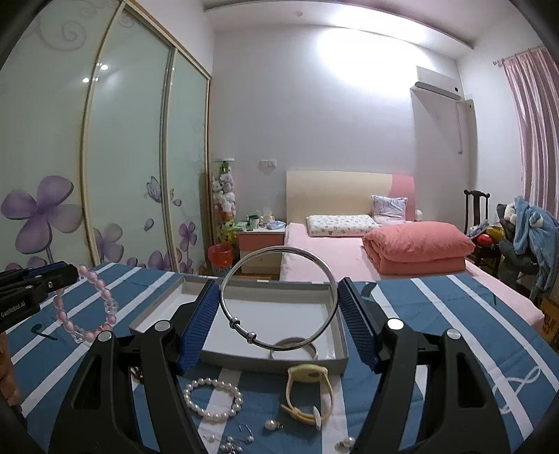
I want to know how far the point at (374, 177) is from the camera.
About 212.6 cm.
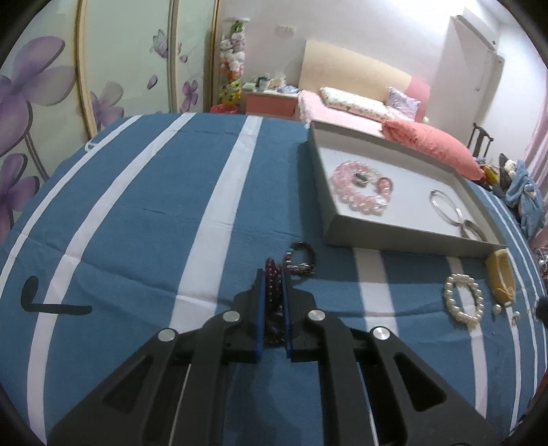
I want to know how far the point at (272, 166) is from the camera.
About 24.1 cm.
